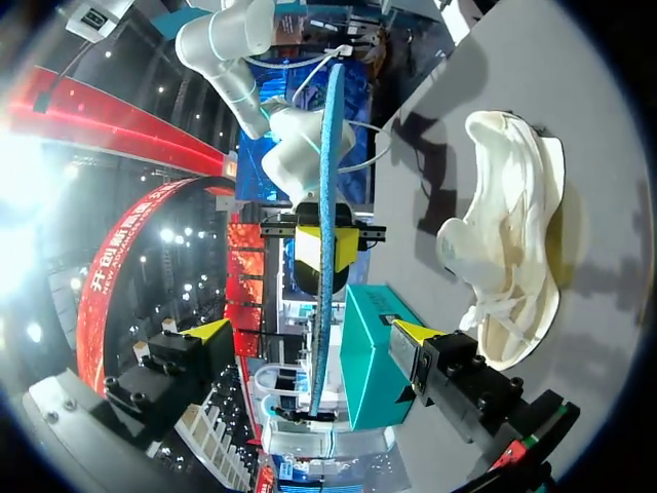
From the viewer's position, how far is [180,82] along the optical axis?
3.64 metres

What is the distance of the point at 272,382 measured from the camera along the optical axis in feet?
16.64

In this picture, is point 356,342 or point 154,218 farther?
point 154,218

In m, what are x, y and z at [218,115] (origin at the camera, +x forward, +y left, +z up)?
(5.673, 3.325, 4.237)

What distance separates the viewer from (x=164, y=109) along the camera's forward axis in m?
3.56

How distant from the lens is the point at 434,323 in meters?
0.40

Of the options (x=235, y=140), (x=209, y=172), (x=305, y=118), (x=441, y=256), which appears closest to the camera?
(x=441, y=256)

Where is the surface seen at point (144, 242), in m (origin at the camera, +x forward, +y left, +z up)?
(3.656, 3.861, 0.035)

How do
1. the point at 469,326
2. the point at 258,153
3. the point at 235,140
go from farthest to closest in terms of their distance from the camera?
the point at 235,140, the point at 258,153, the point at 469,326

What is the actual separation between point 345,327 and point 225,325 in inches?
27.85

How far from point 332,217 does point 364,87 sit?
9.926ft

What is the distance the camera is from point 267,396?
15.607 feet

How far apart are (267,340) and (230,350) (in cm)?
685.0

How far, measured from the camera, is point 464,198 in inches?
12.60

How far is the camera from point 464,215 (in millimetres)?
323

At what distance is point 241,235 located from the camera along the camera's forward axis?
6.20m

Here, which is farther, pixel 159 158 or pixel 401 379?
pixel 159 158

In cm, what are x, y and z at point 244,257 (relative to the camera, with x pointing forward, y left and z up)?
(621.6, 221.6, -38.0)

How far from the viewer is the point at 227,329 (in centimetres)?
10.1

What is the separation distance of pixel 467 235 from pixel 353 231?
4.38 inches

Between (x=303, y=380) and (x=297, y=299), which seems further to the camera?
(x=297, y=299)

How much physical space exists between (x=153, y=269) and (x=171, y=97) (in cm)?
437.2

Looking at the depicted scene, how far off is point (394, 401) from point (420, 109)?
0.74 m
